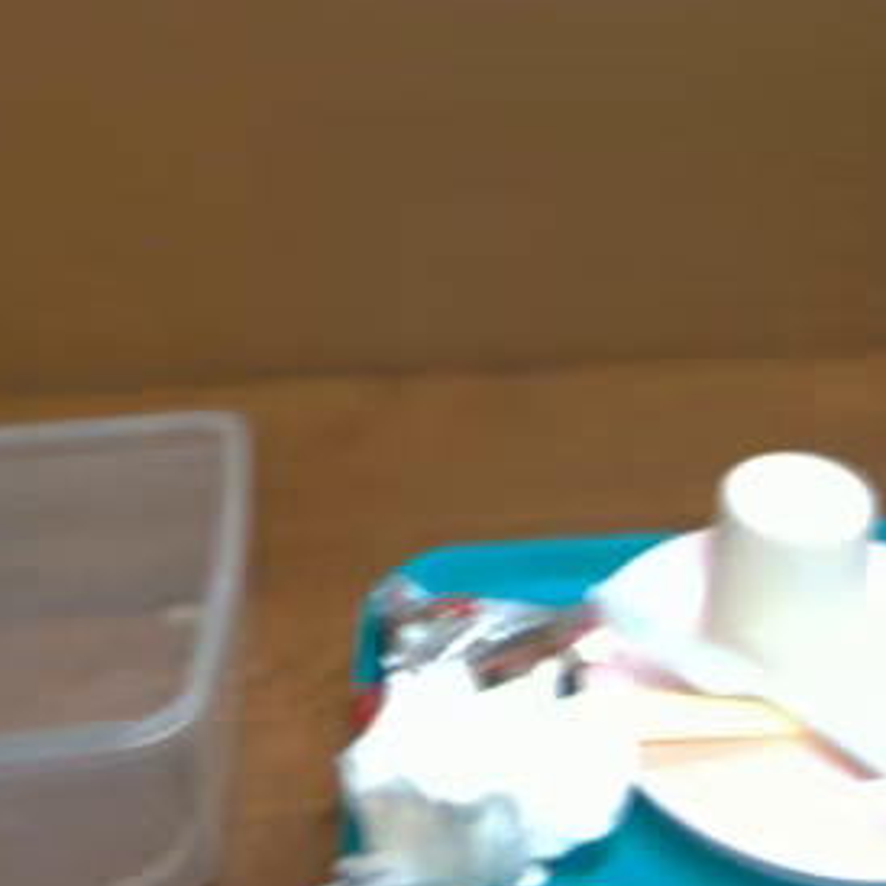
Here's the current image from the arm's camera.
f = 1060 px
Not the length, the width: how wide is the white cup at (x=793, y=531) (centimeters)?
Roughly 6 centimetres.
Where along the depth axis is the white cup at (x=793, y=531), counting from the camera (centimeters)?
The depth is 40 centimetres.
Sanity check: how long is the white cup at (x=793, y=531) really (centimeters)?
Estimated 9 centimetres.
